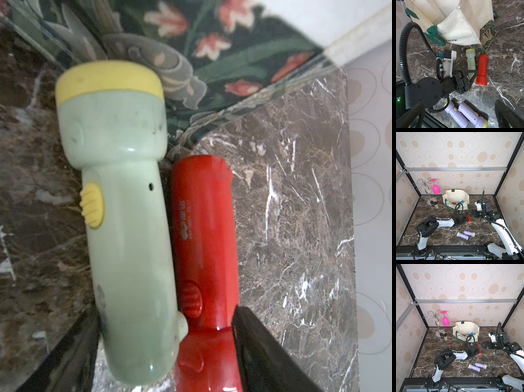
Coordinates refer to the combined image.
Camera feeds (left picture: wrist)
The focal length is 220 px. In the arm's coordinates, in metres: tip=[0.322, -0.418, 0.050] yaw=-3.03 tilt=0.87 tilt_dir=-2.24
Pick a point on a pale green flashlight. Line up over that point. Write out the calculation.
Pale green flashlight: at (125, 221)
Spot straight below the gripper: (164, 320)
Gap right in the picture: about -0.020 m
Gap up in the picture: about 0.039 m
Picture right, in the arm's axes = (cos(yaw), sin(yaw)) = (cos(-3.03), sin(-3.03)) = (-0.994, -0.111)
Picture up, in the arm's axes = (-sin(yaw), cos(yaw)) = (0.111, -0.994)
Move = gap right * picture right + gap up * picture up = -0.020 * (-0.994, -0.111) + 0.039 * (0.111, -0.994) = (0.024, -0.037) m
New position = tip + move = (0.322, -0.418) + (0.024, -0.037) = (0.346, -0.455) m
Length of the move = sqrt(0.024^2 + (-0.037)^2) = 0.044 m
Lined up already (within 0.02 m)? 0.044 >= 0.02, so no
